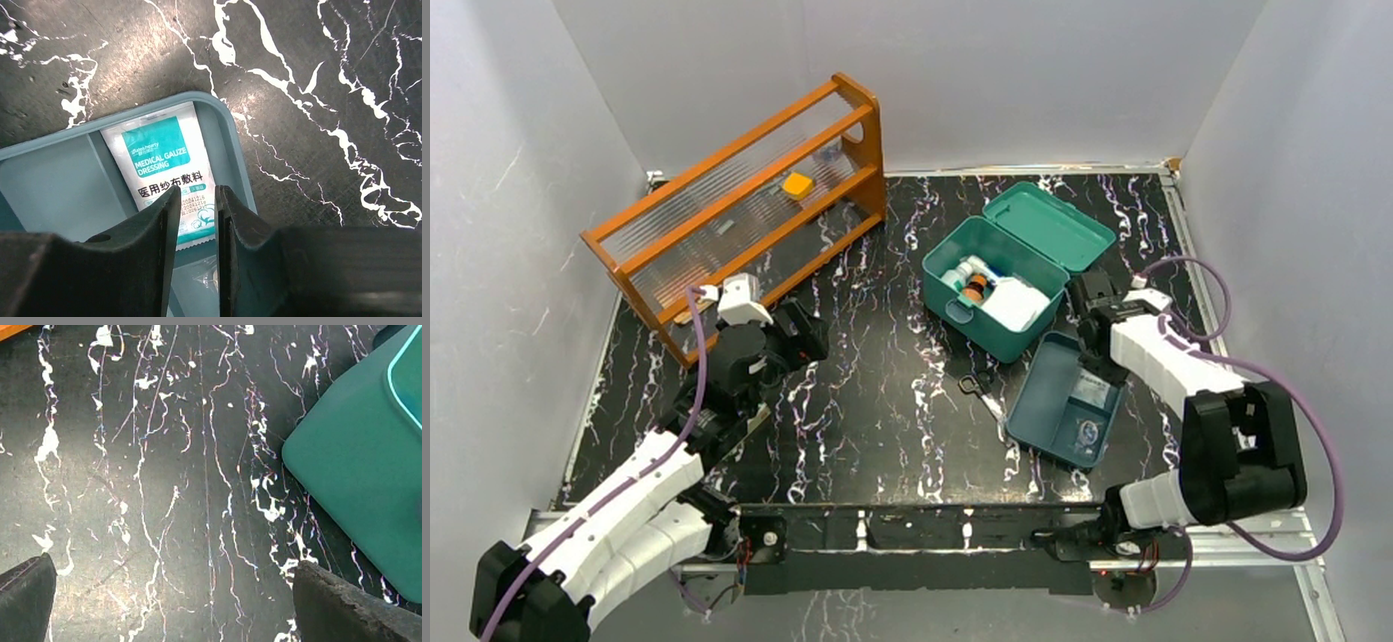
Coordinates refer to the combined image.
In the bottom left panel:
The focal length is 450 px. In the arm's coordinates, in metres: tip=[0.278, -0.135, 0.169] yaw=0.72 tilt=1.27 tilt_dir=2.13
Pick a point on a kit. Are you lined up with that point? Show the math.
Kit: pixel (379, 478)
Where the gripper would land if lowered vertically: (60, 622)
Error right in the picture ≈ 0.214 m
Error up in the picture ≈ 0.113 m
Picture right, in the arm's axes = (cos(yaw), sin(yaw)) = (cos(0.72), sin(0.72)) = (0.752, 0.659)
Picture up, in the arm's axes = (-sin(yaw), cos(yaw)) = (-0.659, 0.752)
Move = error right * picture right + error up * picture up = 0.214 * (0.752, 0.659) + 0.113 * (-0.659, 0.752) = (0.086, 0.226) m
Goal = tip + move = (0.278, -0.135) + (0.086, 0.226) = (0.364, 0.091) m
Distance to move = sqrt(0.086^2 + 0.226^2) = 0.242 m
Lined up (within 0.02 m)? 0.242 >= 0.02, so no
